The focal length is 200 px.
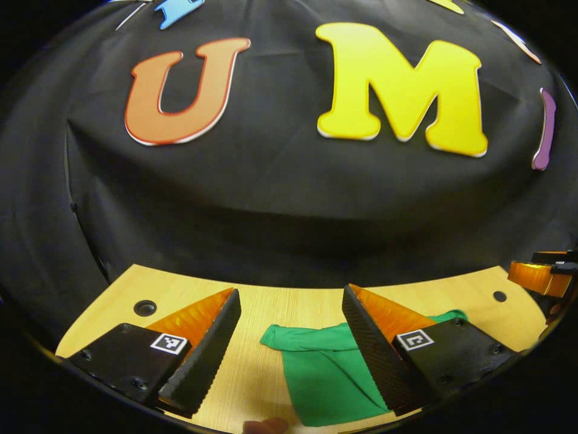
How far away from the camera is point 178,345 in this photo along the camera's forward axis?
0.184ft

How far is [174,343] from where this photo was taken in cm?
5.7

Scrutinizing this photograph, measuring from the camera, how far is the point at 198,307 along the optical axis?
10.1 centimetres

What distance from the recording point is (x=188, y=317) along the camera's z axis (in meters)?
0.087

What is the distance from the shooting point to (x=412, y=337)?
0.058m

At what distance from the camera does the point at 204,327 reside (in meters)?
0.082
